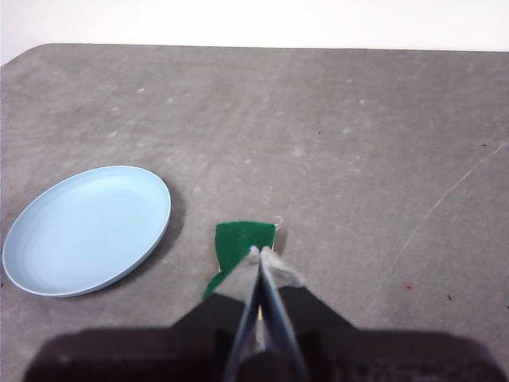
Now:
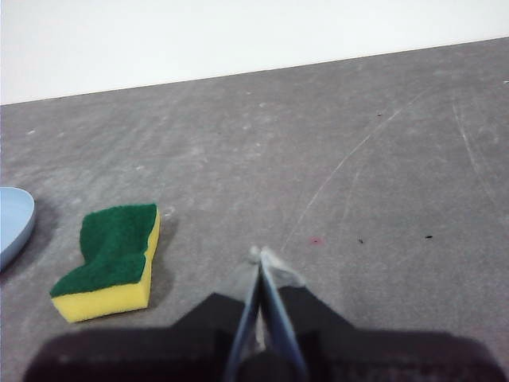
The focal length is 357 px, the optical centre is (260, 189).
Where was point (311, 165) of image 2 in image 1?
[409, 197]
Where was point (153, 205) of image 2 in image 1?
[272, 225]
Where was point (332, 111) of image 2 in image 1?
[436, 128]
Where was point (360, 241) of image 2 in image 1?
[449, 297]
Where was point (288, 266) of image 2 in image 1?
[383, 307]
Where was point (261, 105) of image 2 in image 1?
[361, 102]
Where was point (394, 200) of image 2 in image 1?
[485, 259]
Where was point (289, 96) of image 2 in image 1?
[391, 95]
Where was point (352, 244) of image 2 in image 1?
[441, 299]
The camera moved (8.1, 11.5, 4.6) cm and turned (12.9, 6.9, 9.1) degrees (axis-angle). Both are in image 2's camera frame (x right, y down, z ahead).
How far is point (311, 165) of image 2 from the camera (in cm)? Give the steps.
Match in image 1: (409, 197)
Lens distortion: small
Without the rotation = (409, 197) rotated by (-12.9, -6.9, -9.1) degrees = (369, 257)
Shift in y = 257 - 165 = 92 px
Pixels from centre = 257 - 189 = 68 px
Depth = (focal length * move down - pixels from centre * move ahead) / shift = (357 * 11.5 - 68 * 4.6) / 92 = (4105.5 - 312.8) / 92 = 3792.7 / 92 = 41.2 cm
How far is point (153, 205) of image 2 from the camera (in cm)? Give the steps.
Match in image 1: (272, 225)
Lens distortion: small
Without the rotation = (272, 225) rotated by (-12.9, -6.9, -9.1) degrees = (241, 310)
Shift in y = 310 - 205 = 105 px
Pixels from centre = 310 - 189 = 121 px
Depth = (focal length * move down - pixels from centre * move ahead) / shift = (357 * 11.5 - 121 * 4.6) / 105 = (4105.5 - 556.6) / 105 = 3548.9 / 105 = 33.8 cm
